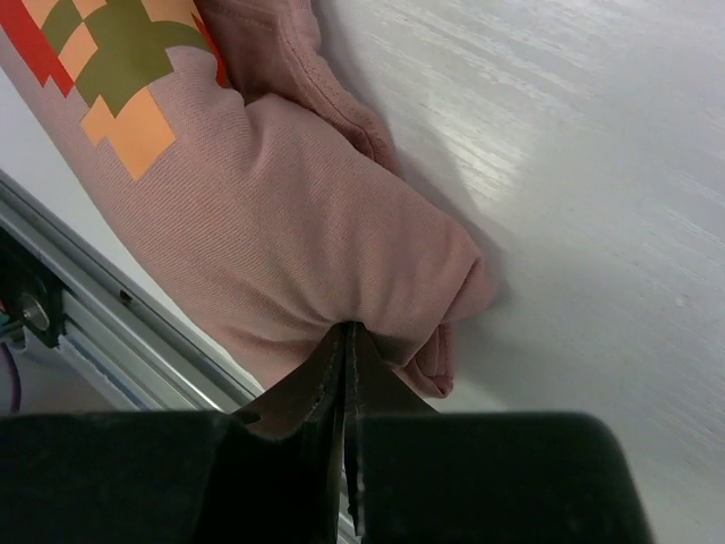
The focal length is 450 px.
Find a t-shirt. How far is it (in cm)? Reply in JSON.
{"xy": [306, 204], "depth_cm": 11.6}
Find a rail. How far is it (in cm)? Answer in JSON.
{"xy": [68, 255], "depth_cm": 26.9}
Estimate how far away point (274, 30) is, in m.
0.127
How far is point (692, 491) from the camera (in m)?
0.127
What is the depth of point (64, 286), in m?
0.290
